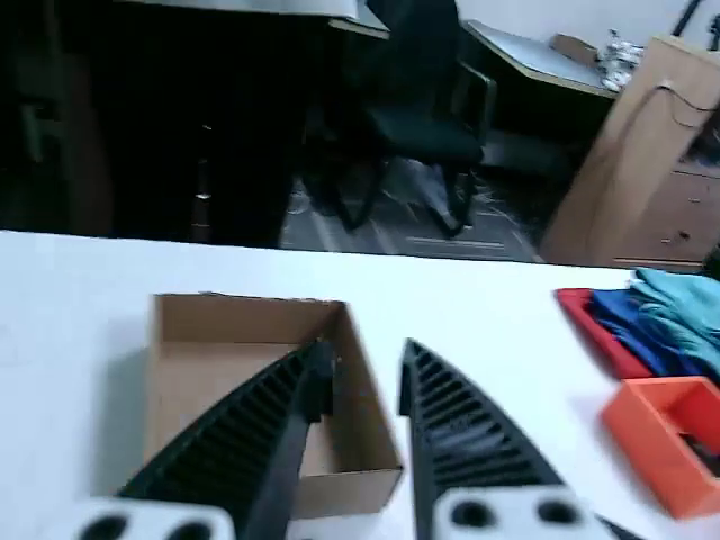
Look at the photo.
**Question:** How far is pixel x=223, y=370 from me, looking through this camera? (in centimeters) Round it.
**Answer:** 39 cm

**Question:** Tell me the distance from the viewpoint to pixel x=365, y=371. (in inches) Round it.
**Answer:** 15 in

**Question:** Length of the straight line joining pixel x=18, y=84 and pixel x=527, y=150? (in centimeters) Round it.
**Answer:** 190 cm

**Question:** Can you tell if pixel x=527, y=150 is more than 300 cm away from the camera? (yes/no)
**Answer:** no

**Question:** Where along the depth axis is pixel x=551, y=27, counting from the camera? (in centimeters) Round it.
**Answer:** 206 cm

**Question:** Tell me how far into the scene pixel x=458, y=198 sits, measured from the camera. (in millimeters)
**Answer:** 2023 mm

